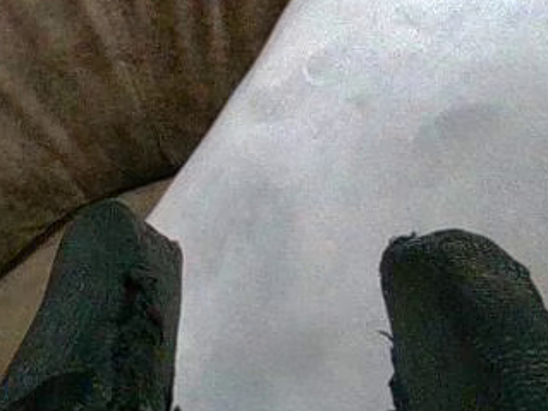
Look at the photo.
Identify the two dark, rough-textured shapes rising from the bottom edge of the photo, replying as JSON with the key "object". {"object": "gripper fingers"}
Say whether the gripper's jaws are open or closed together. The gripper's jaws are open, with a wide gap between them.
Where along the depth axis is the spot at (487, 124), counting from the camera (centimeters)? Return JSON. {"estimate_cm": 20.6}
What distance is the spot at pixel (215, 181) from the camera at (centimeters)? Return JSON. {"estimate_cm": 26.5}
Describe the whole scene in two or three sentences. A large, pale, mostly smooth surface with faint grey shading fills much of the view. Brown, creased material that looks like leather or upholstery is at the upper left. Two dark gripper fingers with a rough covering and frayed edges reach in from the bottom.
